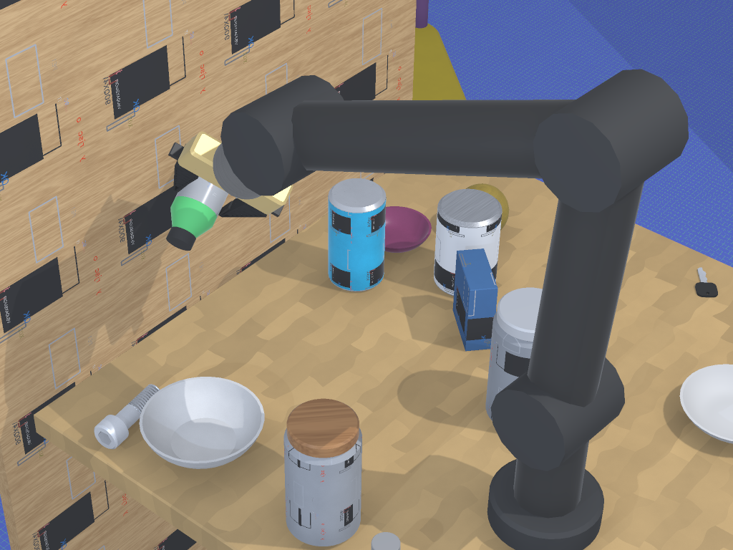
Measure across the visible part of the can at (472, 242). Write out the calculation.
Real span ≈ 7.2 cm
Opposite edges: (435, 240), (498, 245)
Span in pixels = √((498 - 435)² + (245 - 240)²) = 63 px
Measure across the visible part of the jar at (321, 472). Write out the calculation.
Real span ≈ 7.1 cm
Opposite edges: (285, 472), (361, 472)
Span in pixels = 361 - 285 = 76 px
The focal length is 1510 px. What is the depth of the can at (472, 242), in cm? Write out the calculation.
Distance = focal length · real span / span in pixels = 1510 · 7.2 / 63 = 172.6 cm
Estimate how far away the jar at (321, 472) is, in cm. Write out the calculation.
Distance = focal length · real span / span in pixels = 1510 · 7.1 / 76 = 141.1 cm
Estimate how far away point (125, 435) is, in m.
1.56
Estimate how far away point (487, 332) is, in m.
1.68
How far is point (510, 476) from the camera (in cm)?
149.6
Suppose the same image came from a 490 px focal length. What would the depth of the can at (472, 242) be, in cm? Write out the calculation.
Distance = focal length · real span / span in pixels = 490 · 7.2 / 63 = 56.0 cm
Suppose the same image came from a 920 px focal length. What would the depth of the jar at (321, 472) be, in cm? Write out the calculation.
Distance = focal length · real span / span in pixels = 920 · 7.1 / 76 = 85.9 cm
